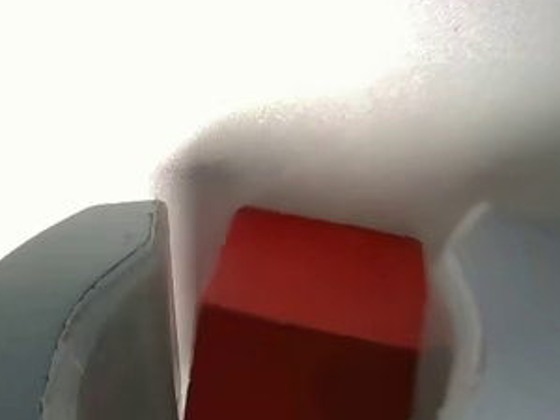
Question: What's the depth to the spot at x=180, y=45 (millimetres)? Return JSON.
Answer: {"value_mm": 138}

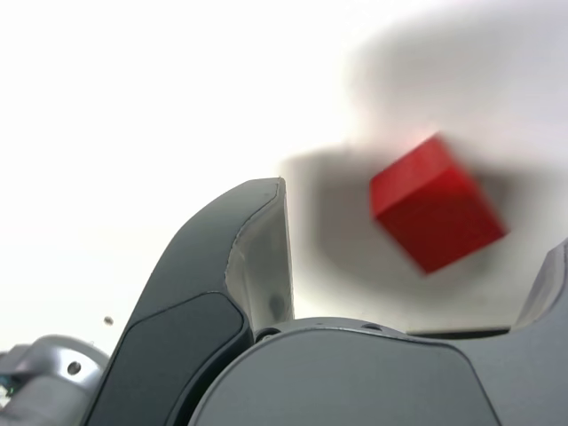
Question: What's the depth to the red cube @ x=435, y=216 (millimetres)? Return JSON.
Answer: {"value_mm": 143}

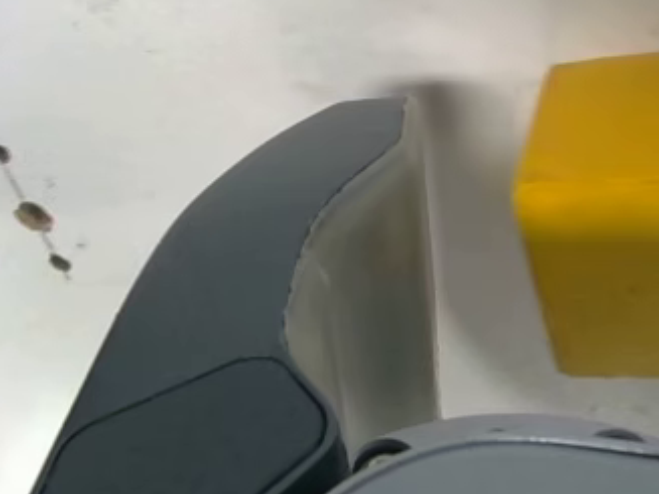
Question: What's the depth to the spot at x=222, y=65 (millimetres)? Return JSON.
Answer: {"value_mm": 167}

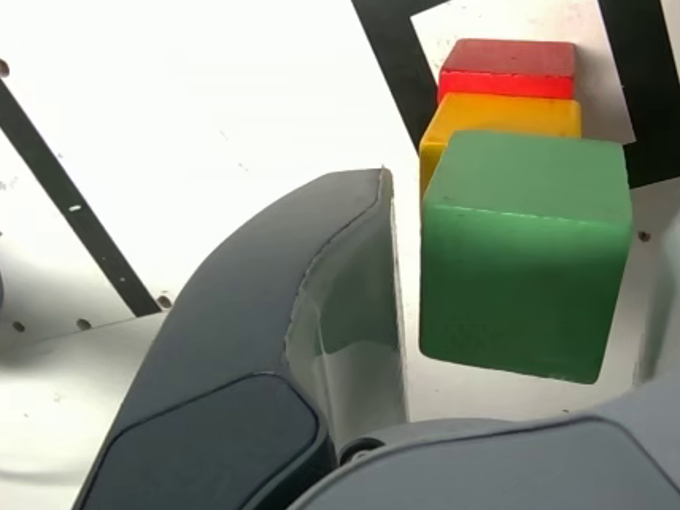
Question: What's the depth to the spot at x=170, y=24 (millimetres)? Return JSON.
Answer: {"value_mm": 250}

